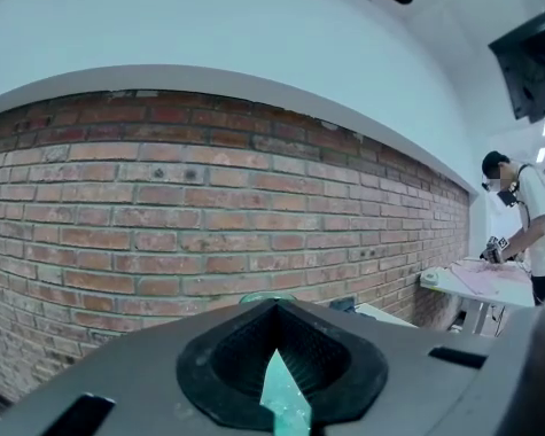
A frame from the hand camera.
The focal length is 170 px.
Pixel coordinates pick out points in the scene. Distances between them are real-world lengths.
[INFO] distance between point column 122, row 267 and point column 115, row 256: 0.033 m.
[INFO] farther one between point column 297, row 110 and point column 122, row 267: Point column 297, row 110.
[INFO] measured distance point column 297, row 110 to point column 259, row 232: 0.374 m.
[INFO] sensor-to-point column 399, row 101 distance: 0.535 m.
